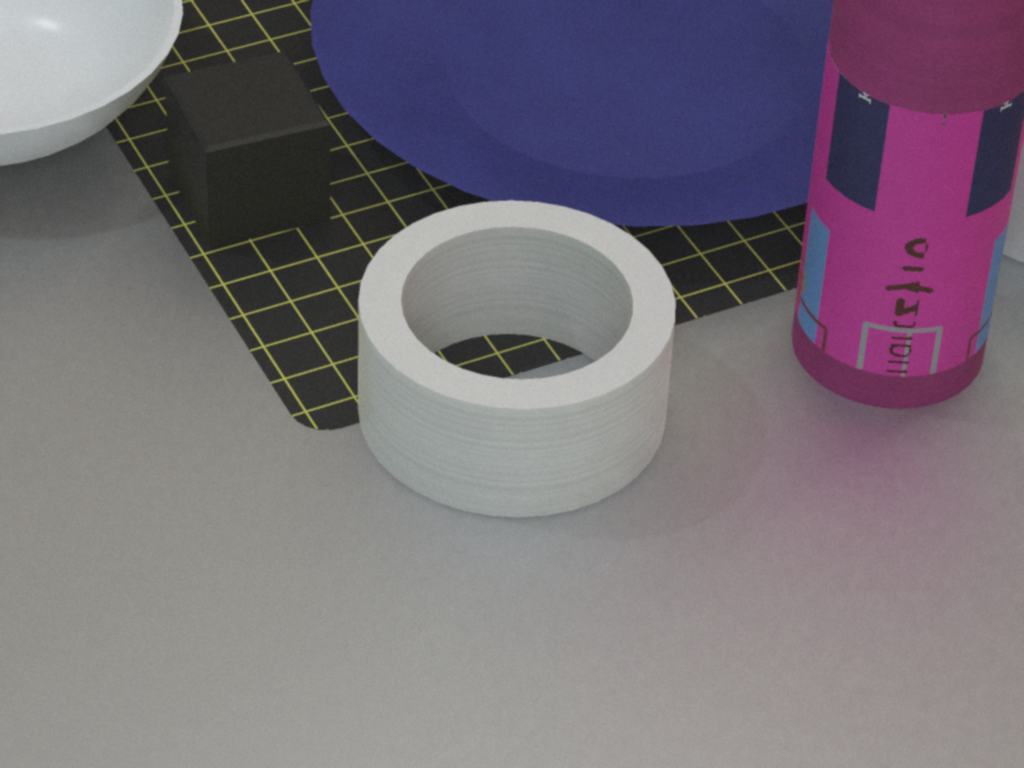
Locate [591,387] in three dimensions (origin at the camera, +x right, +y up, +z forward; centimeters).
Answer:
(2.5, -0.1, 101.4)

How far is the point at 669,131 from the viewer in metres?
1.185

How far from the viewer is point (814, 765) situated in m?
0.965

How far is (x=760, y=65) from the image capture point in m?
1.217

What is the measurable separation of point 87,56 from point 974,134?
0.366 m

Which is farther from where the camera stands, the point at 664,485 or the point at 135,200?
the point at 135,200

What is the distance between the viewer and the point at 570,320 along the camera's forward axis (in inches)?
43.02

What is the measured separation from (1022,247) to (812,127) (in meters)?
0.096

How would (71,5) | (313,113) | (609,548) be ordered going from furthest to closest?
(71,5), (313,113), (609,548)

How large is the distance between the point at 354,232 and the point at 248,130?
0.059 metres

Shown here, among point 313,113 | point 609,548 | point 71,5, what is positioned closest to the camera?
point 609,548

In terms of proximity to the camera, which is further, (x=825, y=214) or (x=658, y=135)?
(x=658, y=135)

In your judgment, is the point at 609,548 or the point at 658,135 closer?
the point at 609,548

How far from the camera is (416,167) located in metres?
1.132

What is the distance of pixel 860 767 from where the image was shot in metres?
0.965

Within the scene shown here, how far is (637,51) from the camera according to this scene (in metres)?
1.221

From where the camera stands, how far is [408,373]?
1.016m

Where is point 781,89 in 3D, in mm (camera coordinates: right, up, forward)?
(102, 111, 1206)

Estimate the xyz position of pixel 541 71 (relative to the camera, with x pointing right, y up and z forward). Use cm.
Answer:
(1.1, 11.8, 120.9)

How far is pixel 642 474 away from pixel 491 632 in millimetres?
88

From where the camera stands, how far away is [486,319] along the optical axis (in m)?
1.098

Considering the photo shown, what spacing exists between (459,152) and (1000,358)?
20.9 centimetres

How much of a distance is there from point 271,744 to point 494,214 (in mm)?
211
